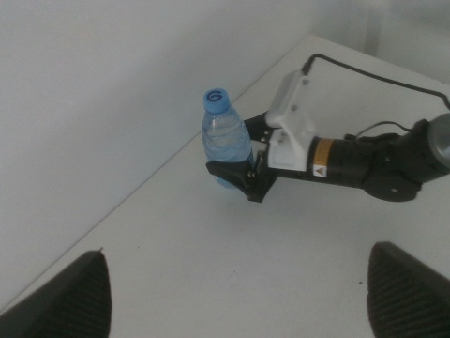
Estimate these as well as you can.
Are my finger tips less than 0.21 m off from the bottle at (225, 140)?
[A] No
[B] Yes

A

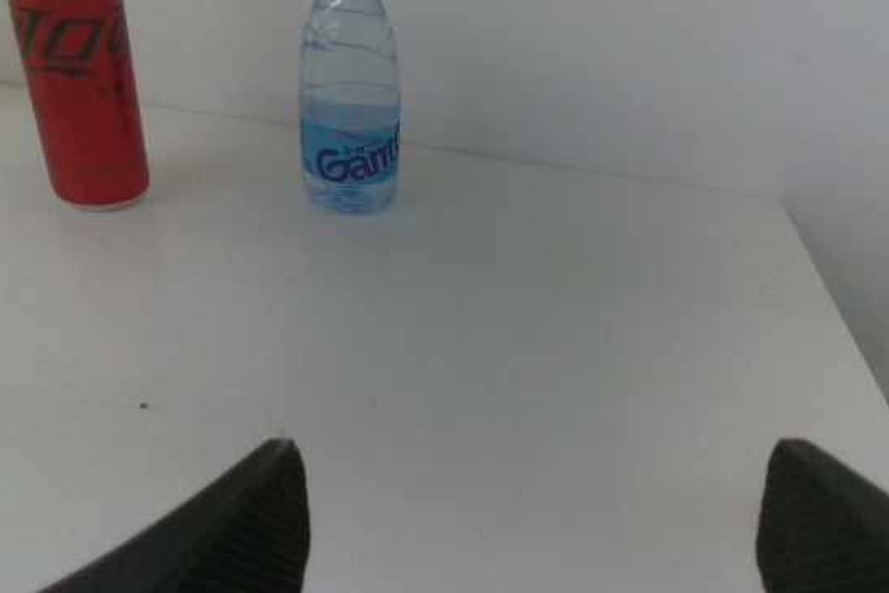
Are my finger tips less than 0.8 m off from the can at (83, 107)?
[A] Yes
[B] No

A

